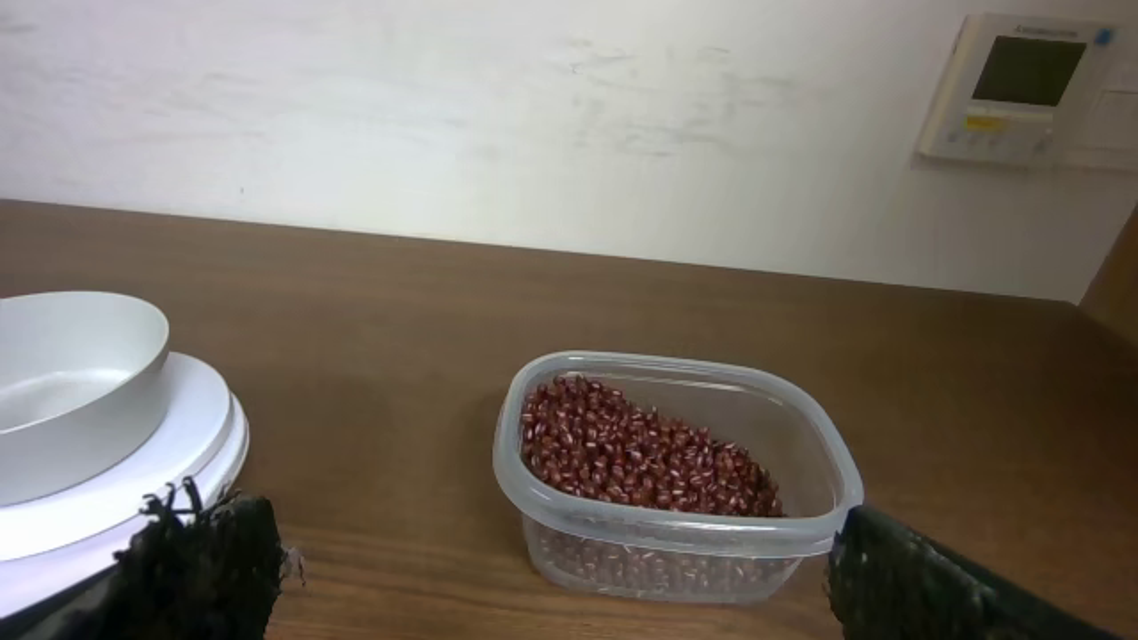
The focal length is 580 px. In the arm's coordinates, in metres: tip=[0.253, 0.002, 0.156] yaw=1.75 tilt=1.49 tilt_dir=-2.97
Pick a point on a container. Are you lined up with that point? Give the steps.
Container: pixel (649, 553)
Where the gripper would land if lowered straight down: below the image
Gap right in the image ≈ 0.045 m
Gap up in the image ≈ 0.099 m
Image right, in the arm's axes = (cos(yaw), sin(yaw)) = (cos(1.75), sin(1.75)) = (-0.178, 0.984)
Image up, in the arm's axes = (-sin(yaw), cos(yaw)) = (-0.984, -0.178)
Move = gap right · image right + gap up · image up = 0.045 · (-0.178, 0.984) + 0.099 · (-0.984, -0.178) = (-0.105, 0.027) m
New position = tip + move = (0.253, 0.002) + (-0.105, 0.027) = (0.148, 0.029) m
Distance to move = √((-0.105)² + 0.027²) = 0.108 m
Lined up (within 0.02 m)? 0.108 ≥ 0.02, so no
